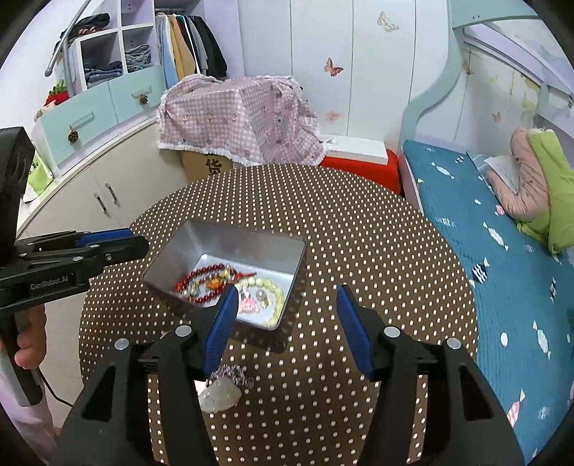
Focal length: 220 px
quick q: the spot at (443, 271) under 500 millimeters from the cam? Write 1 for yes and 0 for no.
1
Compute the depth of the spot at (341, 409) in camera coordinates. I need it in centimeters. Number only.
14.7
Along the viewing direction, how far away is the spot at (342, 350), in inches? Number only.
7.6
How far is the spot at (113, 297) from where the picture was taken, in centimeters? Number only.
23.6
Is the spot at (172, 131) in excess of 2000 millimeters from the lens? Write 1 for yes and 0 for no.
0
